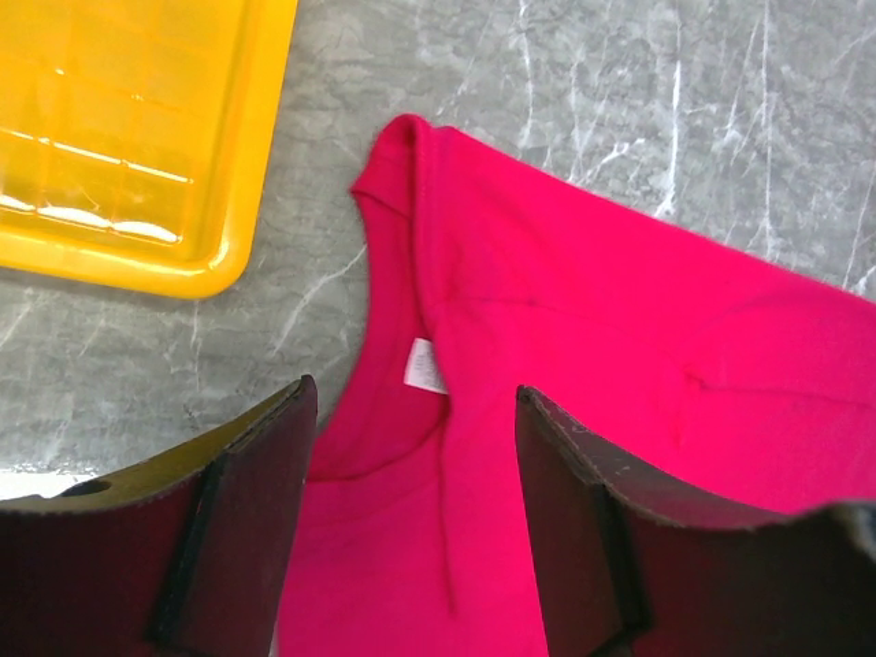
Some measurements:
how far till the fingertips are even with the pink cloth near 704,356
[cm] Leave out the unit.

14.6

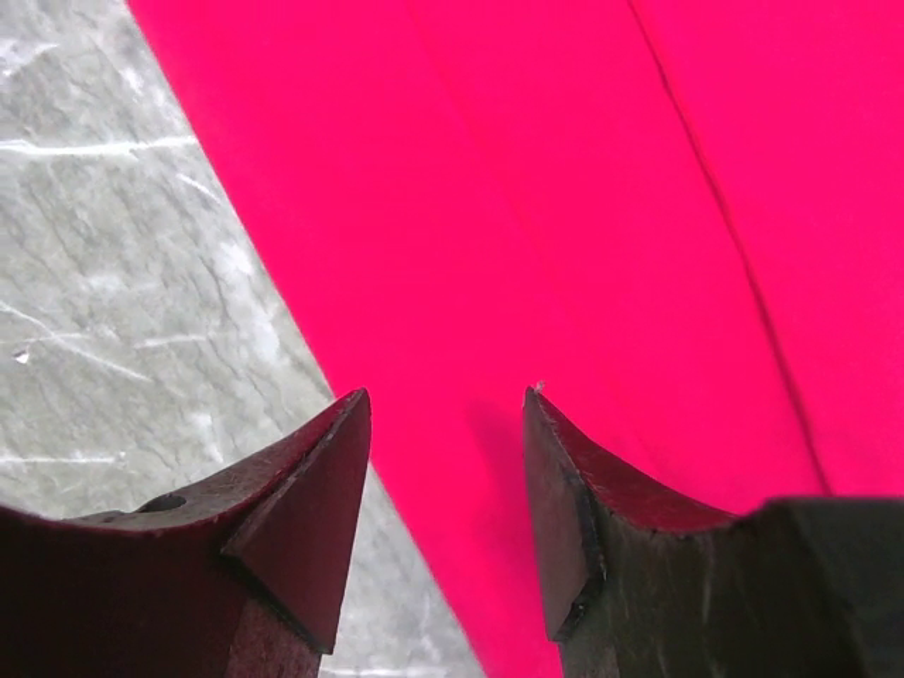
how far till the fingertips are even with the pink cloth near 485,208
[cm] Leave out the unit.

8.6

